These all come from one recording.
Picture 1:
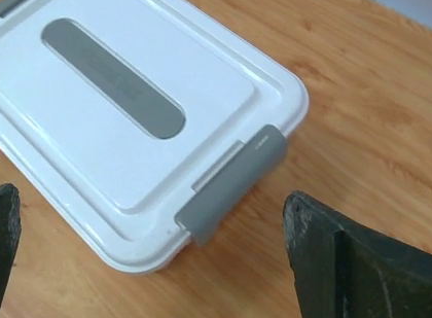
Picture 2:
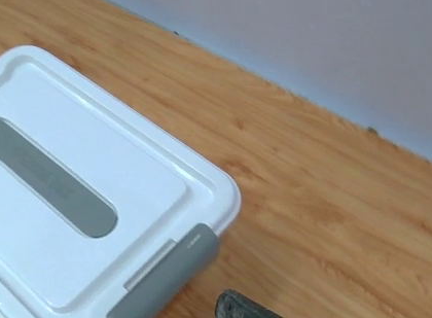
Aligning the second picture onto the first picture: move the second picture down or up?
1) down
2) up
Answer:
2) up
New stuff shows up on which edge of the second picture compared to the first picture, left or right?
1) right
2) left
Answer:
1) right
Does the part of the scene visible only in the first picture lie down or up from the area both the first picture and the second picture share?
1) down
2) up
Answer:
1) down
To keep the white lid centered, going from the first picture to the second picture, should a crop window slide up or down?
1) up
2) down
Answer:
2) down
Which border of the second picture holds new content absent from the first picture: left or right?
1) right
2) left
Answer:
1) right
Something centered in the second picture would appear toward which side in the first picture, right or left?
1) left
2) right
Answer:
2) right
